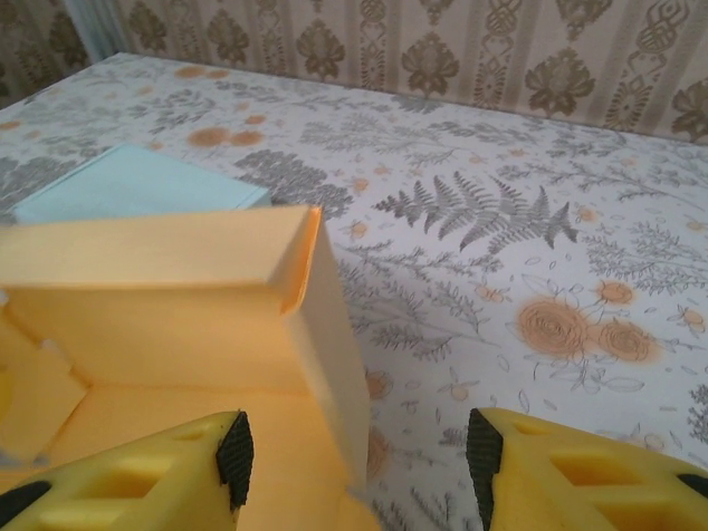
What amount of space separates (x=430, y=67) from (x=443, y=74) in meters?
0.017

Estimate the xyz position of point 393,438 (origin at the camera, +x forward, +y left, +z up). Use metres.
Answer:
(0.225, -0.021, -0.090)

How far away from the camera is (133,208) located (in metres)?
0.299

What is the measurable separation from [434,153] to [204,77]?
1.082ft

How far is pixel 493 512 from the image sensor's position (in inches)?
3.18

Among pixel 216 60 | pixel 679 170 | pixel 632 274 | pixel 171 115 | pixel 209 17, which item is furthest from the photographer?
pixel 216 60

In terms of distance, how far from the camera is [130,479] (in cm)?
7.0

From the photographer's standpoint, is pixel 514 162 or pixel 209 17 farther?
pixel 209 17

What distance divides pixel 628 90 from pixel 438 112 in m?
0.189

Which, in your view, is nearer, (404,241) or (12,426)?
(12,426)

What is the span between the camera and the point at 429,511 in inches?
7.92

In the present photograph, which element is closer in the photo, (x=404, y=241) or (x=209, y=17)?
(x=404, y=241)

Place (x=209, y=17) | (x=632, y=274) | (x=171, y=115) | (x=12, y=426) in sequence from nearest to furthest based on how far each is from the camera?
(x=12, y=426) → (x=632, y=274) → (x=171, y=115) → (x=209, y=17)

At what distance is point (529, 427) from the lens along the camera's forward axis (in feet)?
0.260

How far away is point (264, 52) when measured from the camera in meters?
0.578

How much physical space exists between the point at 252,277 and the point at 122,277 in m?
0.037

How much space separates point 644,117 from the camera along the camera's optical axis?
44.3 centimetres

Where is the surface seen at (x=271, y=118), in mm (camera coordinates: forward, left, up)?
(468, 88, 158)

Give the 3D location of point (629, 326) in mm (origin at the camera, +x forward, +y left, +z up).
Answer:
(268, -171, -38)

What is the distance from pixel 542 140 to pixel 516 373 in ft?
0.878

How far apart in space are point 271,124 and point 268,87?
0.094 metres

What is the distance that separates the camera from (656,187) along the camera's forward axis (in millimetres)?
364

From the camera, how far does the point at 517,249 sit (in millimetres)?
318
